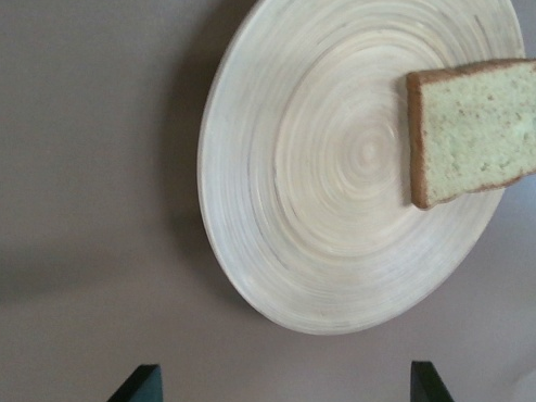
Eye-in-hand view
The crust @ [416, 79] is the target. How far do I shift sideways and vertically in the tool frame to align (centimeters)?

You'd move 9 centimeters right and 15 centimeters up.

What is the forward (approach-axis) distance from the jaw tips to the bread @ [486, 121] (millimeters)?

197 millimeters ahead.

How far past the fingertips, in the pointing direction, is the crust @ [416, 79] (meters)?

The crust @ [416, 79]: 0.17 meters.

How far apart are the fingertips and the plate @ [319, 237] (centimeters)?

About 18 centimeters from the plate @ [319, 237].

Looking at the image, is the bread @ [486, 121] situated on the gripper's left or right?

Confirmed: right.

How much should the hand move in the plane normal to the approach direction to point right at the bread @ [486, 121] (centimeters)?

Shift 15 centimeters right and 12 centimeters up.

